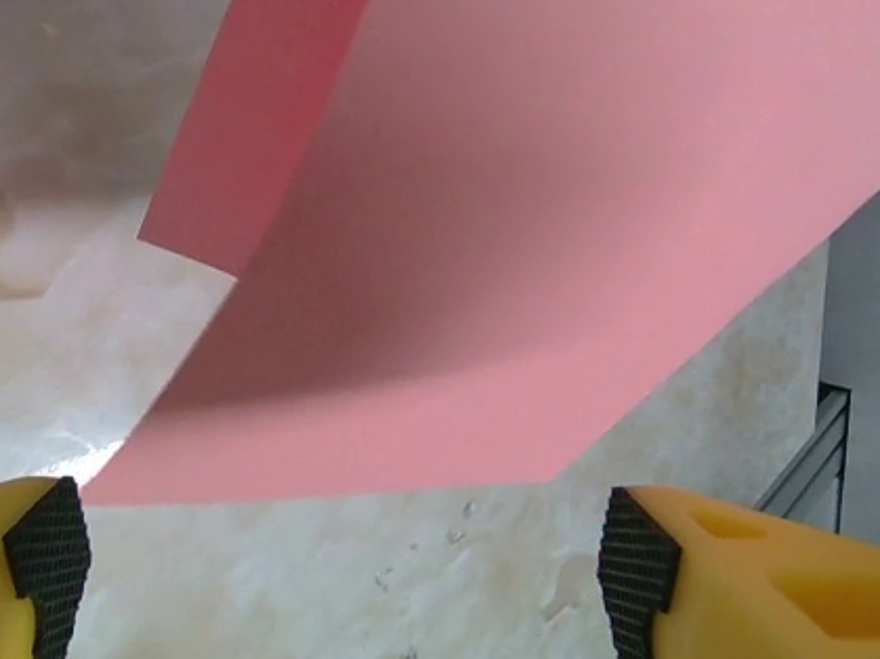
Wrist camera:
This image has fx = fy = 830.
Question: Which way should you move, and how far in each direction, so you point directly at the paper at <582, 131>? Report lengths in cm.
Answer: right 3 cm, then up 4 cm

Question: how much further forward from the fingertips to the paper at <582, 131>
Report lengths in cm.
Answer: 2 cm

